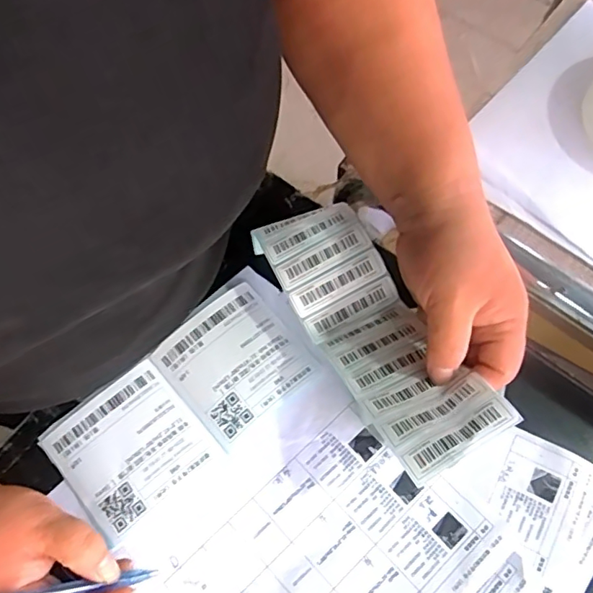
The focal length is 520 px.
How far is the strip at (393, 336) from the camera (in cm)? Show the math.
Edge pixels: (272, 223), (464, 457)
Actual span ≈ 20.5 cm
Span in pixels = √((464 - 272)² + (457 - 223)²) = 303 px
Depth = focal length × actual span / span in pixels = 520 × 20.5 / 303 = 35.2 cm
